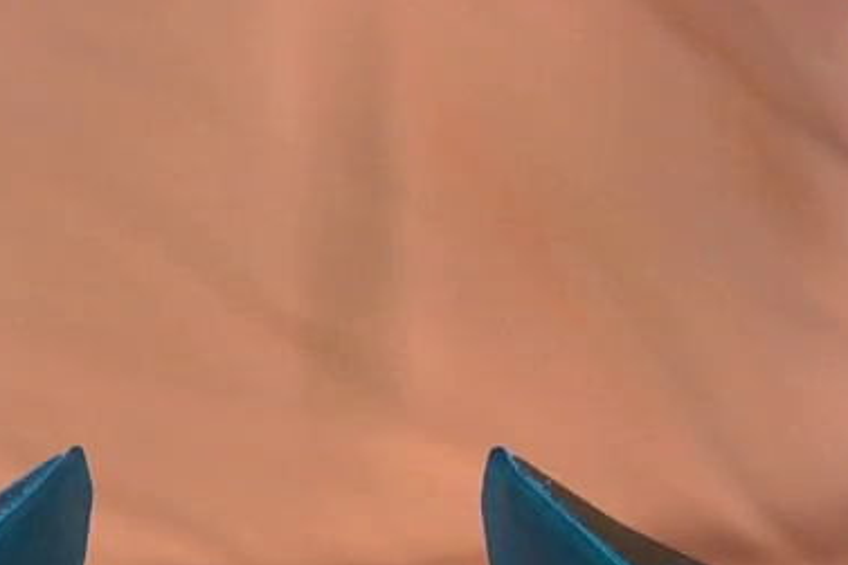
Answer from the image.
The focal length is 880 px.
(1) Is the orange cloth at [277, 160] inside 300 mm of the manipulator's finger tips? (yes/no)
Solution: yes
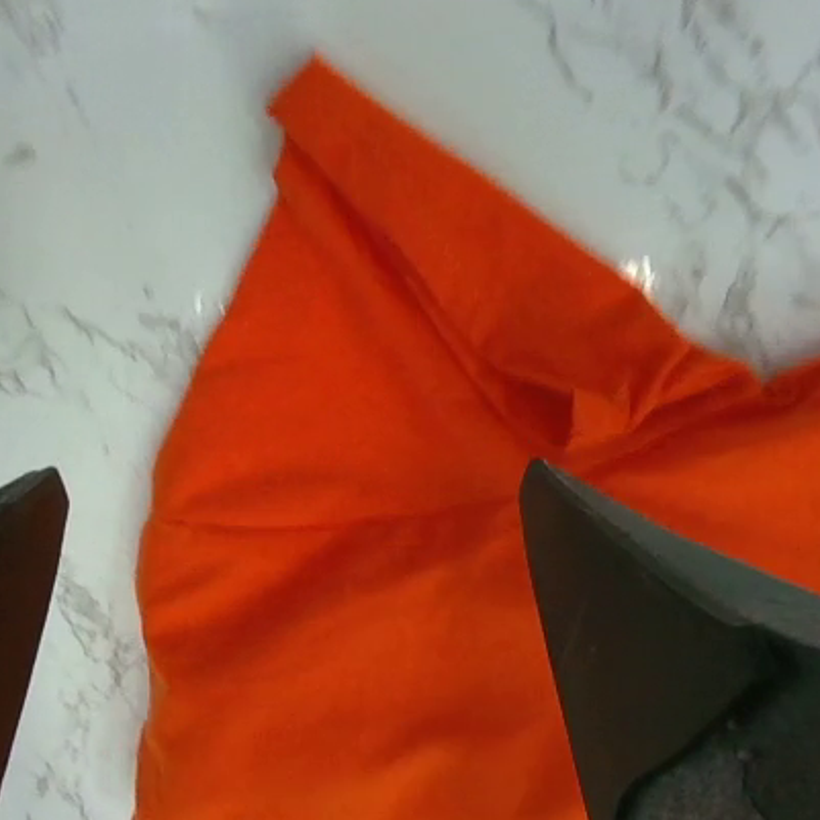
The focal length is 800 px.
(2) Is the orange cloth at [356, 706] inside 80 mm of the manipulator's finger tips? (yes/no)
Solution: no
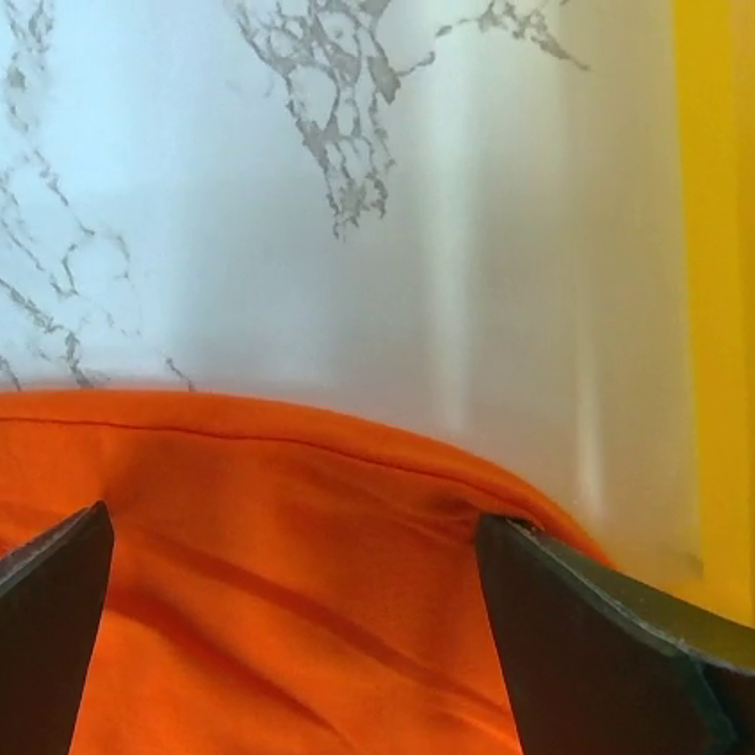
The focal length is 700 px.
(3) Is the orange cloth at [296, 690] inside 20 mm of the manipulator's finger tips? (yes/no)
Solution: no
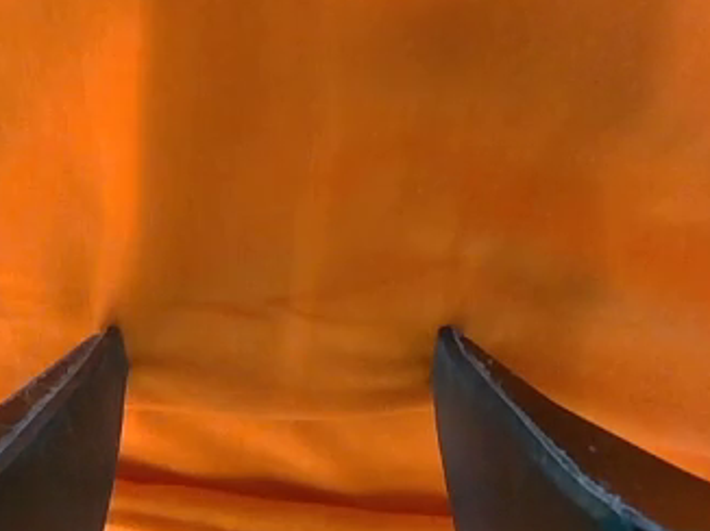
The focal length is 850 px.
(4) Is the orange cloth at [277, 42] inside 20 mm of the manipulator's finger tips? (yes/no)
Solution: no
